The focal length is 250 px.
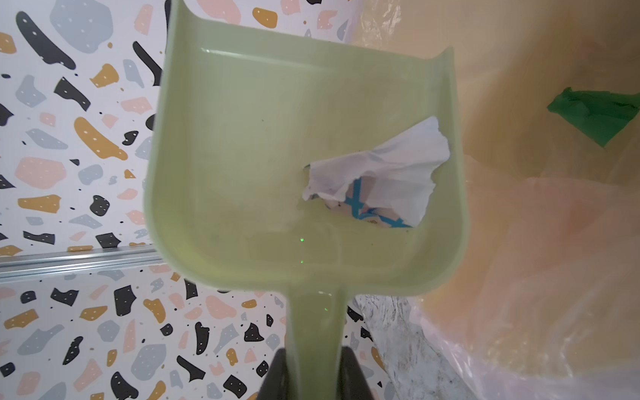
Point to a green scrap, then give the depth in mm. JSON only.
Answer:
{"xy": [606, 113], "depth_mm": 225}

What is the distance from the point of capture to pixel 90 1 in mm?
289

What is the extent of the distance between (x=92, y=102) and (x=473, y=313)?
479mm

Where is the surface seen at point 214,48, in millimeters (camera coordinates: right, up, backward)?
(-49, 65, -121)

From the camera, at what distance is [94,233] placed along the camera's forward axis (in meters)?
0.478

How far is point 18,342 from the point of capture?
39.8cm

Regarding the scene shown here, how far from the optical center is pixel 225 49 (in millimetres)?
122

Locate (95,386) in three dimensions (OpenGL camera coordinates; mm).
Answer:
(-386, -298, -399)

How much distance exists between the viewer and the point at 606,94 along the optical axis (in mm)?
229

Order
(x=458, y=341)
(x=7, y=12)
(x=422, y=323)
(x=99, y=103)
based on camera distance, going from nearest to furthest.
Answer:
(x=458, y=341), (x=422, y=323), (x=7, y=12), (x=99, y=103)

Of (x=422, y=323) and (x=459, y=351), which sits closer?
(x=459, y=351)

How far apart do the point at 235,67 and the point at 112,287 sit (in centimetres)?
58.6

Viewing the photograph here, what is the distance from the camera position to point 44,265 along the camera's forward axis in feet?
1.509

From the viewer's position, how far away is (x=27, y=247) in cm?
44.2

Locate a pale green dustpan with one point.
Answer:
(298, 157)

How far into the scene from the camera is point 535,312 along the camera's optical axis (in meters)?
0.100

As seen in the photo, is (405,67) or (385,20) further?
(385,20)

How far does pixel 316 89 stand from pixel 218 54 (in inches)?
1.87

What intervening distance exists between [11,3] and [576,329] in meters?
0.500

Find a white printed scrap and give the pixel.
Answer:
(377,178)
